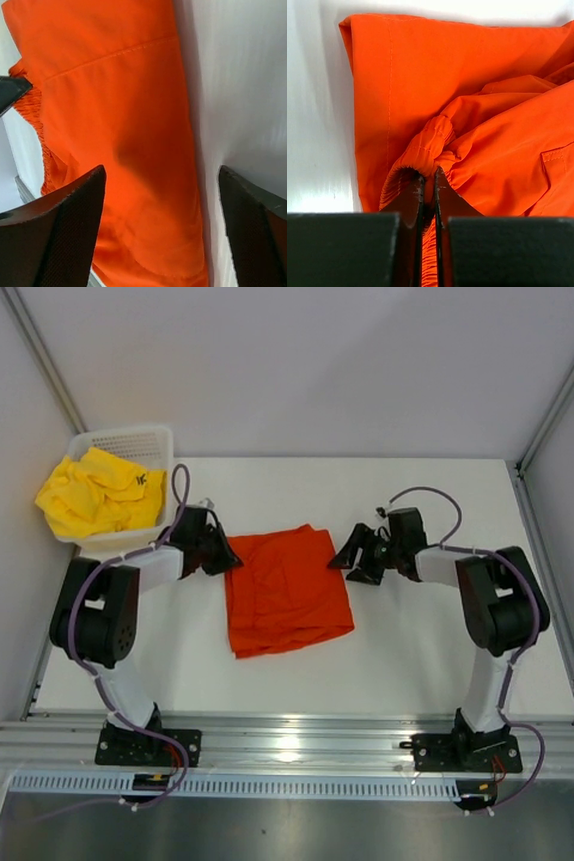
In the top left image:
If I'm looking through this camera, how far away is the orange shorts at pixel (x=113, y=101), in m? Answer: The depth of the orange shorts at pixel (x=113, y=101) is 0.174 m.
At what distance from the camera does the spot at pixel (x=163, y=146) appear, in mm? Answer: The z-distance from the camera to the spot at pixel (x=163, y=146) is 162 mm.
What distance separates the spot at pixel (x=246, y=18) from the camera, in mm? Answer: Along the camera's viewing axis, the spot at pixel (x=246, y=18) is 112 mm out.
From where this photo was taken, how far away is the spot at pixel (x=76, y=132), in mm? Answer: Along the camera's viewing axis, the spot at pixel (x=76, y=132) is 221 mm out.
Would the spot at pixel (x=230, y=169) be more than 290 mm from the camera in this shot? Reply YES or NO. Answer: NO.
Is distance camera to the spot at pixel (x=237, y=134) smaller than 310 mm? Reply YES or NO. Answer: YES.
